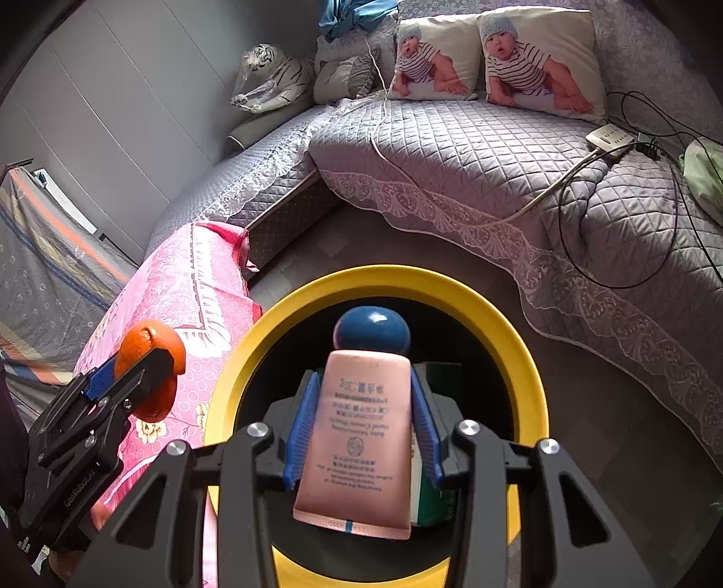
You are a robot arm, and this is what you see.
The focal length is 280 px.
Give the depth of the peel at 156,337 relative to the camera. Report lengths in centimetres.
12.5 centimetres.
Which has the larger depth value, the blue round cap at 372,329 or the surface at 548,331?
The surface at 548,331.
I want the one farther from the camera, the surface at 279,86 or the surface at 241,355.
The surface at 279,86.
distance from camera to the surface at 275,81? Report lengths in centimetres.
124.2 centimetres.
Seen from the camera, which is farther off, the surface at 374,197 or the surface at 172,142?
The surface at 172,142.
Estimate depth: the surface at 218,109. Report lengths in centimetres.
133.3 centimetres.
